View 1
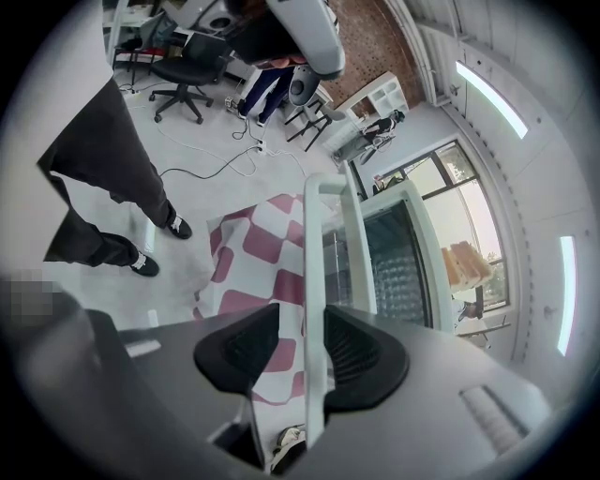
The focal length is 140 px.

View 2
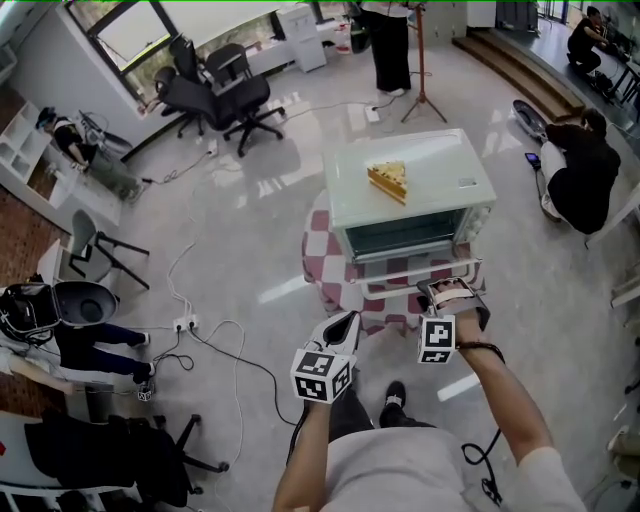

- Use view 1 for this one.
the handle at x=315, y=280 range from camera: 0.10 m
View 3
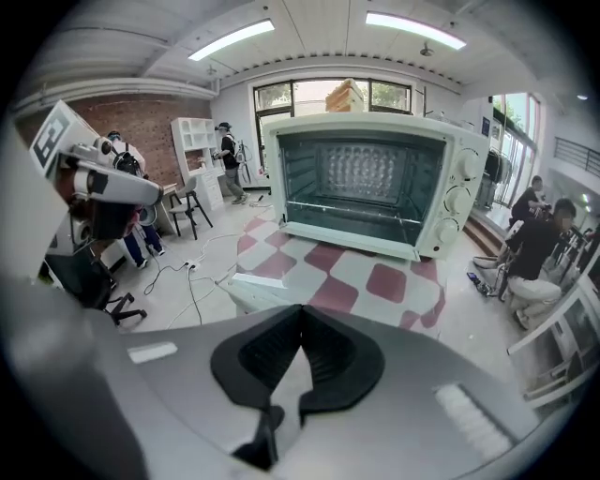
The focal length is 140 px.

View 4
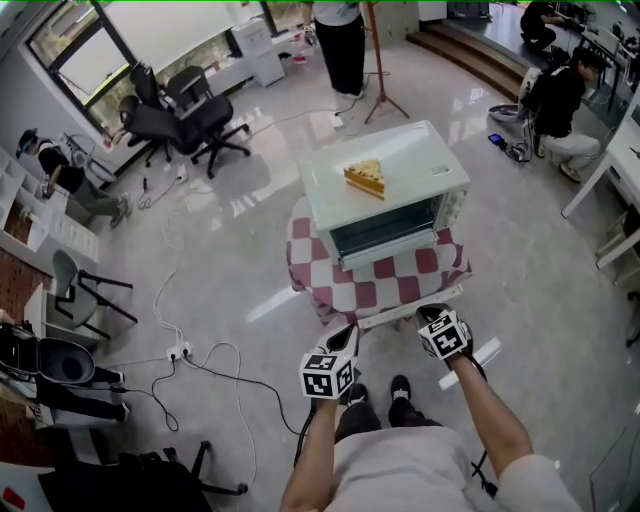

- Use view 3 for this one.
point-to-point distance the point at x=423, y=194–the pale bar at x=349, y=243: 0.18 m
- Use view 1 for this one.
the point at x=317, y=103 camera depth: 1.69 m
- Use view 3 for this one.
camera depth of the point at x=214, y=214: 2.40 m
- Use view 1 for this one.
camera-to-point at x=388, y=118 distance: 2.19 m
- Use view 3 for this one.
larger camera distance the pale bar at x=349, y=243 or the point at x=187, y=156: the point at x=187, y=156
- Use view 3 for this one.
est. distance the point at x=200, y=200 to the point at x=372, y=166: 3.07 m
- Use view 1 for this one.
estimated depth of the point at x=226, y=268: 0.22 m
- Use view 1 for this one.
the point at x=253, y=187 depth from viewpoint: 1.16 m
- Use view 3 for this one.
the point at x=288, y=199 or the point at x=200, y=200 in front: the point at x=288, y=199
